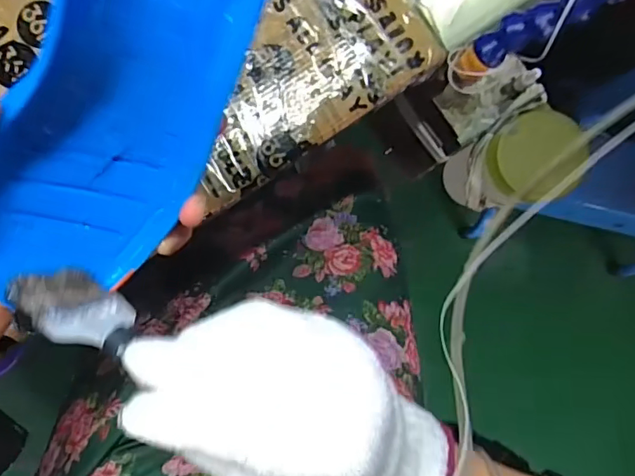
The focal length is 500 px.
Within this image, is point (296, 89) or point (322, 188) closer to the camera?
point (296, 89)

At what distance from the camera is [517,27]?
0.361 m

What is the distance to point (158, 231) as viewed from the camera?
0.240m

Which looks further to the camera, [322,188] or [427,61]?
[322,188]

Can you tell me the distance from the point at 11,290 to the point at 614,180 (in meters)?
1.001

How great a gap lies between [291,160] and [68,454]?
29.2cm

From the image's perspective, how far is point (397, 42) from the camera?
393mm

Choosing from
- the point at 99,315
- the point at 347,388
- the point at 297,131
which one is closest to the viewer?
the point at 347,388

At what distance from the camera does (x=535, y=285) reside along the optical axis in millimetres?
1416

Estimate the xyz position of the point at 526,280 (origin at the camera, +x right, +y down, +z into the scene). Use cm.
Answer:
(54.6, 11.6, 142.8)

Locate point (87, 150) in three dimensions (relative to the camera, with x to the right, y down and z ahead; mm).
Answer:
(-100, -38, 208)

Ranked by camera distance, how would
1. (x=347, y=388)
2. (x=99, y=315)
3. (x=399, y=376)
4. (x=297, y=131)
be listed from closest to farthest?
(x=347, y=388) → (x=99, y=315) → (x=297, y=131) → (x=399, y=376)

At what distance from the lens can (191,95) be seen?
0.205 metres

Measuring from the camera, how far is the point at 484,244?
1.338ft

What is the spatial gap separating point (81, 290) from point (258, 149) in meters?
0.180

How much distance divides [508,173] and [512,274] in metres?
1.102

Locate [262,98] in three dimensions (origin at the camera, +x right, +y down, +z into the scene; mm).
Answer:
(-43, -103, 374)

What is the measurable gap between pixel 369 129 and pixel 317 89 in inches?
8.74

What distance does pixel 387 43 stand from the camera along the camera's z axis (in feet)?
1.287

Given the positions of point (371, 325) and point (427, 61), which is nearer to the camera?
point (427, 61)

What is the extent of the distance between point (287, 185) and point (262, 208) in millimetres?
40

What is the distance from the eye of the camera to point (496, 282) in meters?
1.517

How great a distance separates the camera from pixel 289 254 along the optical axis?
0.527 metres
